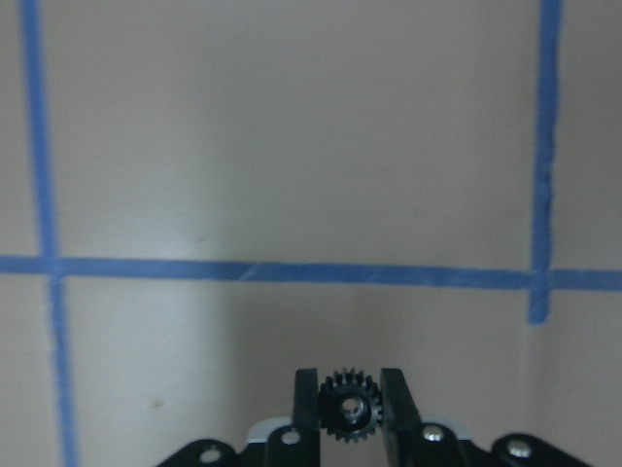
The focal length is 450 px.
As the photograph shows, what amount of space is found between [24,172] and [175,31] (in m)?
0.105

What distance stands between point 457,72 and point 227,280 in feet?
0.484

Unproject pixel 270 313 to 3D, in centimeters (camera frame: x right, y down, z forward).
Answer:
(-2.2, 3.9, 22.6)

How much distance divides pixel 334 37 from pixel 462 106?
0.220 feet

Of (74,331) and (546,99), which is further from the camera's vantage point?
(74,331)

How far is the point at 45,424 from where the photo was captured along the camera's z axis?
0.245 meters

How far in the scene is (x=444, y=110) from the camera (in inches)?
8.22

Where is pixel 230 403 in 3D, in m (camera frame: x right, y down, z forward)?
(-0.043, 0.087, 0.234)

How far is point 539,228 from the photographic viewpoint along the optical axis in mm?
211

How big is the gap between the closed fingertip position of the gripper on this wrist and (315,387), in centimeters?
2.6

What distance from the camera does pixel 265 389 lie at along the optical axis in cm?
23.1

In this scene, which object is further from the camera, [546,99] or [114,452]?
[114,452]

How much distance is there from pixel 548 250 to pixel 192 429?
7.87 inches

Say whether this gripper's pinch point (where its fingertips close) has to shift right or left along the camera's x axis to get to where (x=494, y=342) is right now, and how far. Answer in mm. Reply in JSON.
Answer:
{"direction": "right", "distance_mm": 75}

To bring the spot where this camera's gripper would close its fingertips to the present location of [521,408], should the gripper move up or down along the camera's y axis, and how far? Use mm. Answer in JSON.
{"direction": "down", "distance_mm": 27}

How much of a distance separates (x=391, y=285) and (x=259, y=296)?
2.59 inches

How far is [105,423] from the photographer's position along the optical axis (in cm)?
24.1

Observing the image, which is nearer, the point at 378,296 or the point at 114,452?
the point at 378,296

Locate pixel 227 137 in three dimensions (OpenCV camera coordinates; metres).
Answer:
(-0.042, -0.047, 0.219)

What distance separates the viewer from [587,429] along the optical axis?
0.219 meters

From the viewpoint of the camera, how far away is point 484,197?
21.1 centimetres

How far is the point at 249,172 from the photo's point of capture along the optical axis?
0.721 ft

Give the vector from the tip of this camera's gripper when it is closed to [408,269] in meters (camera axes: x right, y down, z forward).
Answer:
(0.034, -0.041, 0.058)

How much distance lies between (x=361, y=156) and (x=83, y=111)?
13.9cm

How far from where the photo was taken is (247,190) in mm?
221
